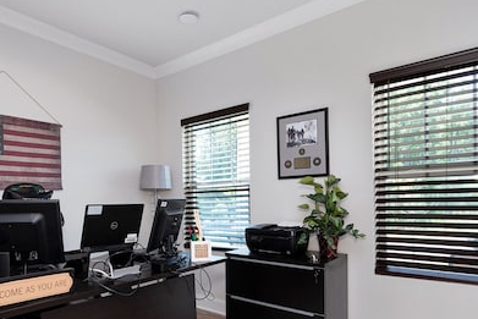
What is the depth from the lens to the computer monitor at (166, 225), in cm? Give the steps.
Edge pixels: (172, 198), (160, 250)
Actual size across the line of sight: about 37.1 cm
Apparent size = sqrt((172 - 160)^2 + (250 - 198)^2) = 53 px
Focal length: about 330 px
Distance = focal length * actual size / apparent size = 330 * 37.1 / 53 = 231.0 cm
